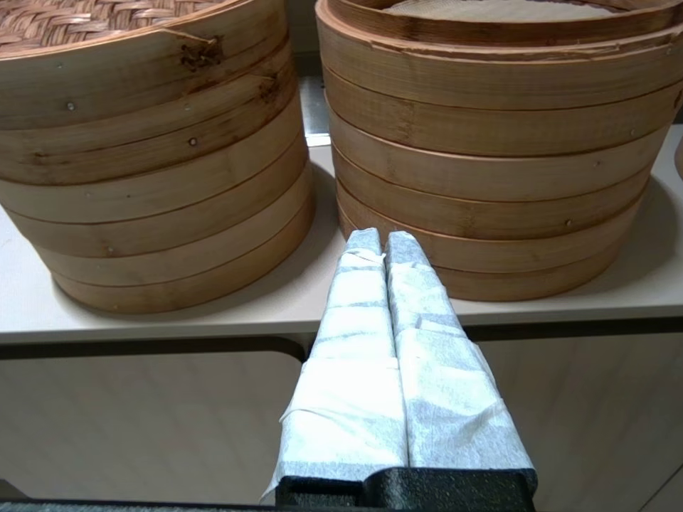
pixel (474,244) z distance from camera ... 31.7 cm
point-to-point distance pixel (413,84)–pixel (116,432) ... 41.6 cm
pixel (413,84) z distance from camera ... 26.7 cm
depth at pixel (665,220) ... 40.0 cm
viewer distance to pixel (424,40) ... 26.0 cm
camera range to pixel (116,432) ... 44.7 cm
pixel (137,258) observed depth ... 32.5 cm
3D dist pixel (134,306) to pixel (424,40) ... 27.5 cm
